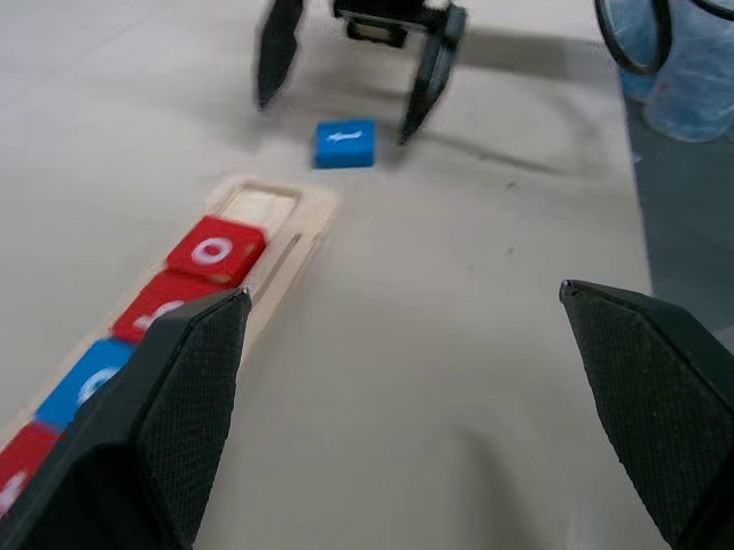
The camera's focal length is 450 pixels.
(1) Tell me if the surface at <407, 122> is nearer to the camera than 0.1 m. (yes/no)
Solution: no
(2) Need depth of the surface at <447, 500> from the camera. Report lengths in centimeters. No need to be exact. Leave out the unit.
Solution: 12
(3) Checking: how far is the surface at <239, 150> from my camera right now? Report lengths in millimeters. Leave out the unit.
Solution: 248
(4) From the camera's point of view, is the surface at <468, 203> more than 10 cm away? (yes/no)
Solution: yes
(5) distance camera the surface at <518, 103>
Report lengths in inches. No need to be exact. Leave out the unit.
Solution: 11
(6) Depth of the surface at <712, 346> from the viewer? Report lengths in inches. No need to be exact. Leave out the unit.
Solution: 3
